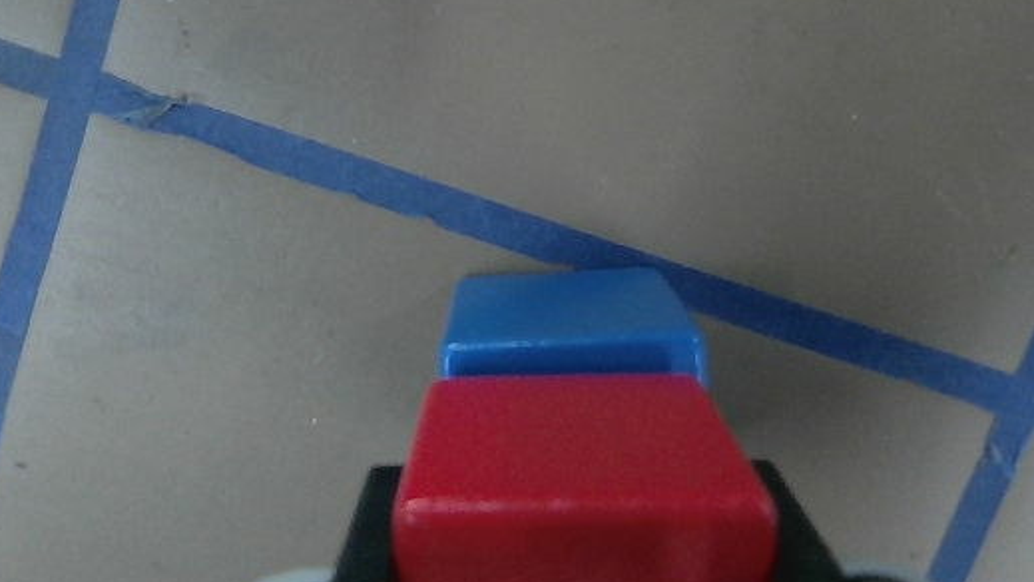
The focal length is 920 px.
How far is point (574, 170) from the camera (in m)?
0.214
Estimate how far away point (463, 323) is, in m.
0.182
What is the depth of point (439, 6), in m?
0.209
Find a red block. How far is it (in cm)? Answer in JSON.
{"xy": [588, 501], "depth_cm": 11.9}
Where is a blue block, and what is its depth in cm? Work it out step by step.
Position in the image: (566, 325)
Edges: (450, 320), (699, 327)
Span in the image = √((699 − 450)² + (327 − 320)²) = 249 px
Actual span ≈ 4.9 cm
Depth = focal length × actual span / span in the image = 920 × 4.9 / 249 = 18.1 cm
